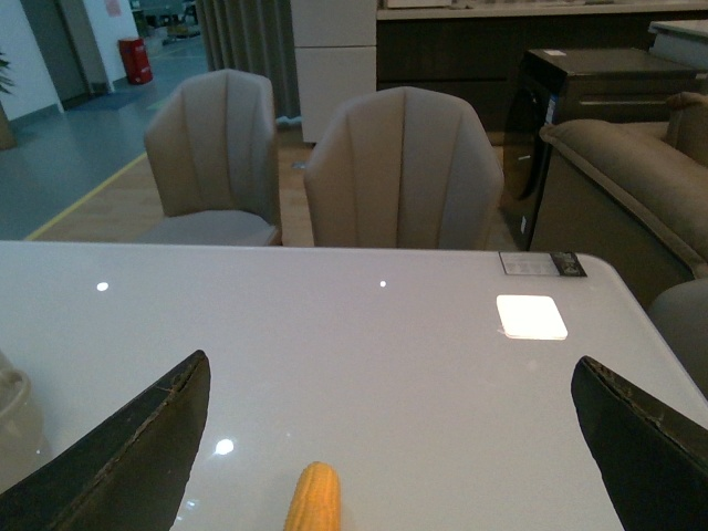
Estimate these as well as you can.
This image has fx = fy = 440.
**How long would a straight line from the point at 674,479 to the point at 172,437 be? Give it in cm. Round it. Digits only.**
9

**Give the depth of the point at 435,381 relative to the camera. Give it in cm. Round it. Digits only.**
56

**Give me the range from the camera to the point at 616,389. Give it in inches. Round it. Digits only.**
3

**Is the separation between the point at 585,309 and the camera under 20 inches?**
no

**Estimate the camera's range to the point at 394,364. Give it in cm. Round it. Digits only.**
58

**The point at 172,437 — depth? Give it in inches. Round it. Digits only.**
3

